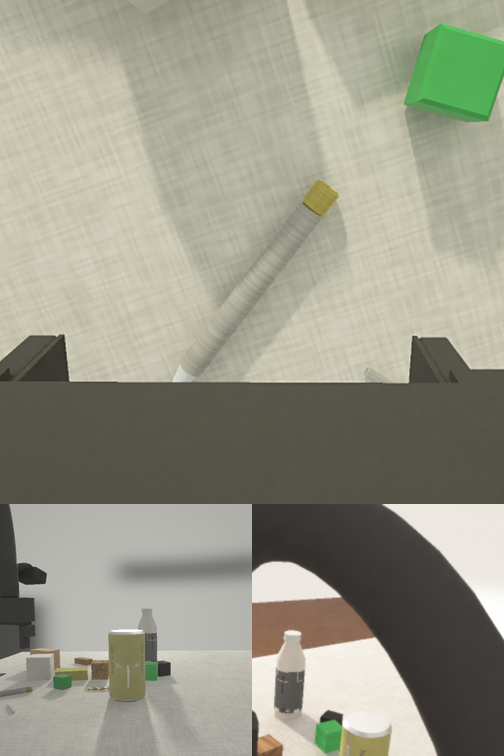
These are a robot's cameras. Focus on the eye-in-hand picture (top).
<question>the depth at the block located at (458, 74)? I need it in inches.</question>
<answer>approx. 7.0 in</answer>
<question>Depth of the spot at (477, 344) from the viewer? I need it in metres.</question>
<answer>approx. 0.225 m</answer>
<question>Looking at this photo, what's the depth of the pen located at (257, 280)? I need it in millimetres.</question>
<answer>approx. 214 mm</answer>
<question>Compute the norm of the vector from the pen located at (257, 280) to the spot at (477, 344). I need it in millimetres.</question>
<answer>approx. 99 mm</answer>
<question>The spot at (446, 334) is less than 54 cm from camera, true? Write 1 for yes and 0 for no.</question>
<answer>1</answer>
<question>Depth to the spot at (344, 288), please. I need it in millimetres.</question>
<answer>approx. 224 mm</answer>
